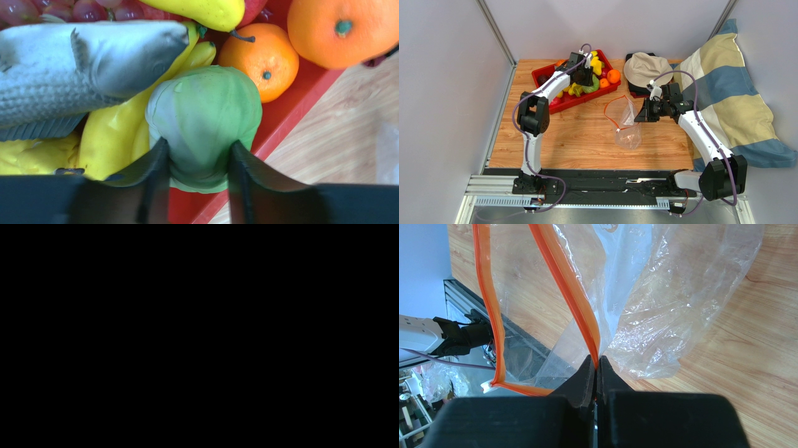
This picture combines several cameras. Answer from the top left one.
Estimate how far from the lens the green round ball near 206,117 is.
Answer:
roughly 0.112 meters
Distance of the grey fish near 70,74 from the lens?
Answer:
roughly 0.098 meters
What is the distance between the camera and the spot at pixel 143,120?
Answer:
roughly 0.153 meters
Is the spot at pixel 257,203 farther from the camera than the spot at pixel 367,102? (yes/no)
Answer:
no
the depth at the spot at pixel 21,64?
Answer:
roughly 0.093 meters
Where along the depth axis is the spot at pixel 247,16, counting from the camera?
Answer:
roughly 0.155 meters
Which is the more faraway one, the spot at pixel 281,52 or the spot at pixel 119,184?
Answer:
the spot at pixel 281,52
